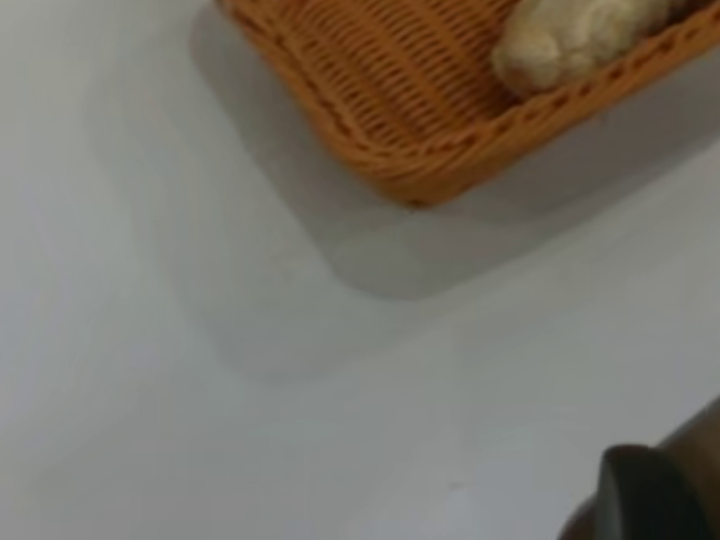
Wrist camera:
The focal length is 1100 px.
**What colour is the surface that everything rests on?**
The surface is white, looking a bit grey in the shadows.

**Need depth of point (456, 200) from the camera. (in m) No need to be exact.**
0.50

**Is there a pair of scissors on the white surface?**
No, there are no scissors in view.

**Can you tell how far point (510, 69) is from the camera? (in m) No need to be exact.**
0.47

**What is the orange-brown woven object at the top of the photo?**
It is a wicker-style basket.

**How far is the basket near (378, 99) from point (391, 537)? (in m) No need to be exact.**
0.20

